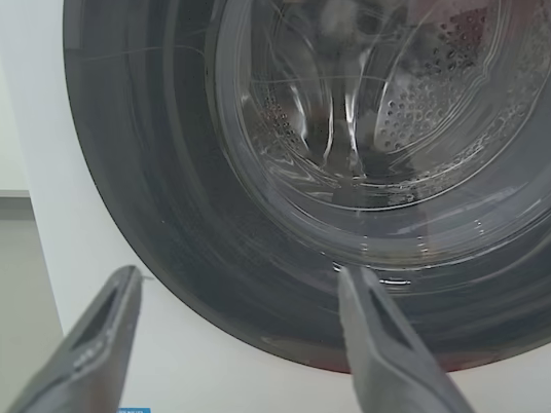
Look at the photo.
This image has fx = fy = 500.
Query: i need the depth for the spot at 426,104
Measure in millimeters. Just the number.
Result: 424
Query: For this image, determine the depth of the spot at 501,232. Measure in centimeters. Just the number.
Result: 43.7
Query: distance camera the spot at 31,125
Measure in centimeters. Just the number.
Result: 35.5
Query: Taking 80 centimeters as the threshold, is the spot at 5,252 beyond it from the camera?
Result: Yes
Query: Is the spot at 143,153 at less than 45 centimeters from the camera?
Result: Yes
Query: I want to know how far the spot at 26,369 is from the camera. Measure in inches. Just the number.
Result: 27.8
